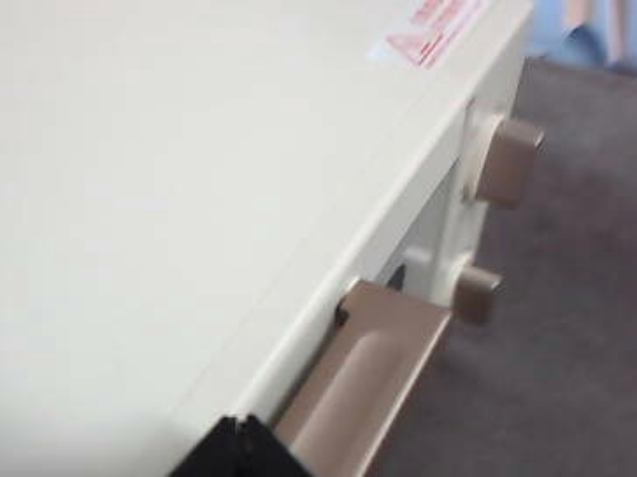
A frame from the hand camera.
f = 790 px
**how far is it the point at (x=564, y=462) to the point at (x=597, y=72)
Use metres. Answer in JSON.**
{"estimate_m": 0.351}

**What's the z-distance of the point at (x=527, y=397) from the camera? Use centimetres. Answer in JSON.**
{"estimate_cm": 42.2}

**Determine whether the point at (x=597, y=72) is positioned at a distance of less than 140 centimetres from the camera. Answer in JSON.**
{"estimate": true}

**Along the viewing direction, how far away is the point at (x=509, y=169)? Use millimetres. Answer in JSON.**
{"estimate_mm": 308}

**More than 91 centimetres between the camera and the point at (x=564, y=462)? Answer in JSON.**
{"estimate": false}

